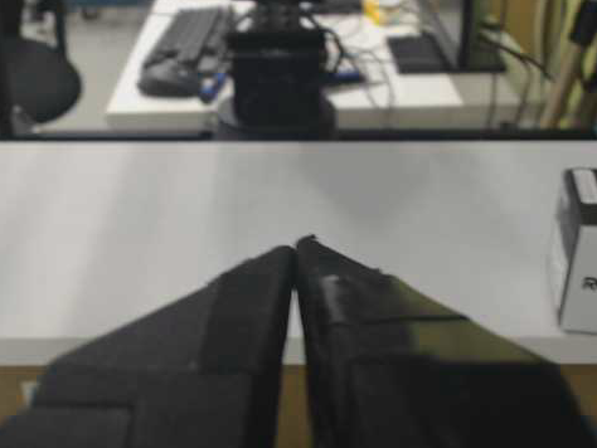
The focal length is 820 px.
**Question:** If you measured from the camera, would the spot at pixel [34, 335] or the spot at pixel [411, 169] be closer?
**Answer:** The spot at pixel [34, 335].

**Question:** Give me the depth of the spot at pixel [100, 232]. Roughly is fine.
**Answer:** Around 454 millimeters.

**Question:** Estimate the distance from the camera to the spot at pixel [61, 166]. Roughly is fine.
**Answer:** Around 532 millimeters.

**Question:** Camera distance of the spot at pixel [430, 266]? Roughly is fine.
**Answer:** Around 423 millimeters.

